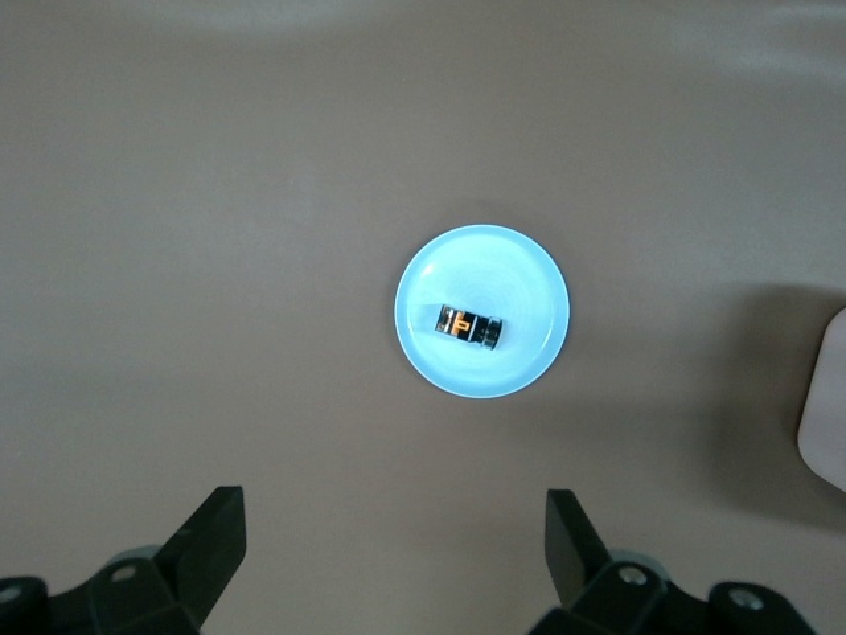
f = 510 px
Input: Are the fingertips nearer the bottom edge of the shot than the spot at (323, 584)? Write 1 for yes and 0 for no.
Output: 0
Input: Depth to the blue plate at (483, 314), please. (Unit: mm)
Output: 562 mm
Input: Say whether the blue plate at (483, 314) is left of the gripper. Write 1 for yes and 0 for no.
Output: 0
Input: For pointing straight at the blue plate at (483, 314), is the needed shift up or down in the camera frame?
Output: up
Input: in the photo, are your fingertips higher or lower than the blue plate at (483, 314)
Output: lower
